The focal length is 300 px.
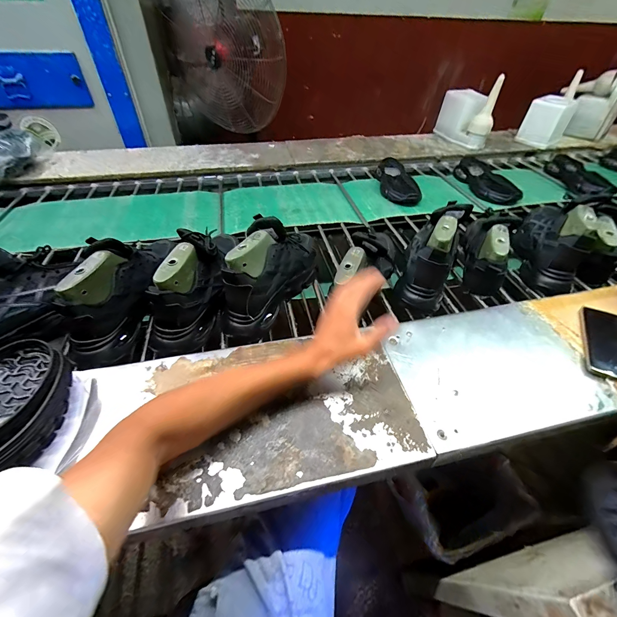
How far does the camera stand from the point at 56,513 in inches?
6.75

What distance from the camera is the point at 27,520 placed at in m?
0.156

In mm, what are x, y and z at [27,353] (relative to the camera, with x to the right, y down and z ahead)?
(-393, 63, 418)

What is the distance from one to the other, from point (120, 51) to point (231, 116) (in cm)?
41.1

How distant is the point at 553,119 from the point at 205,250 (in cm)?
154.5

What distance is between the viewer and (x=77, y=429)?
415mm

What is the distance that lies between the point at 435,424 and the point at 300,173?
996 mm

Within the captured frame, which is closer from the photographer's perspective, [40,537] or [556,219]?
[40,537]

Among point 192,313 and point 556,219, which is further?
point 556,219

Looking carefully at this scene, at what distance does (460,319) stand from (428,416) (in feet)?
0.743

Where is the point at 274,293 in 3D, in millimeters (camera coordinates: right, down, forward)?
(-65, -29, 578)

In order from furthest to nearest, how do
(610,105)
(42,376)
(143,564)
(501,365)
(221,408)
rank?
(610,105) > (143,564) > (501,365) > (42,376) > (221,408)

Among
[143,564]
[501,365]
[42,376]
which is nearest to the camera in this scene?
[42,376]

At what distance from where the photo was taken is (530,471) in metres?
0.705

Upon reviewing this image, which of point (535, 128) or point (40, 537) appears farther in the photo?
point (535, 128)

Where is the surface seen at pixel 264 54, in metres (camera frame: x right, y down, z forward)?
(-0.184, -1.050, 1.237)

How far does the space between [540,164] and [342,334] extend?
4.565 ft

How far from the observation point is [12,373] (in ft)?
1.320

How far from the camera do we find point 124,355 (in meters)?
0.531

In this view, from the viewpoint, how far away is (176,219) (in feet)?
2.896

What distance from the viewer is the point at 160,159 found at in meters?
1.154

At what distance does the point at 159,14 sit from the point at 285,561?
175.0 centimetres

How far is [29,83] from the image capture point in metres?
1.092
